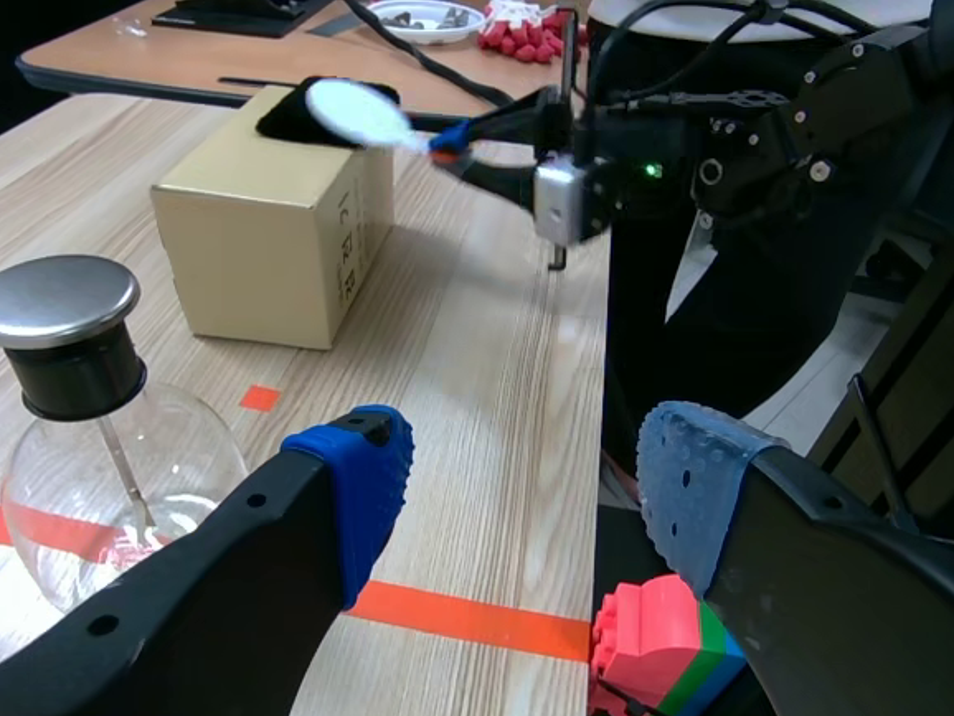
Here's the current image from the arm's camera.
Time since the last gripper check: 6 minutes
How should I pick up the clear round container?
Grip it gently and keep it upright, as it looks like it could break.
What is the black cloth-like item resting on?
The cardboard box
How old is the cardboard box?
I can't tell the box's age from a photo.
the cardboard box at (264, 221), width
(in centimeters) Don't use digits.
fourteen centimetres
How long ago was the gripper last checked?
The gripper was last checked 6 minutes ago.
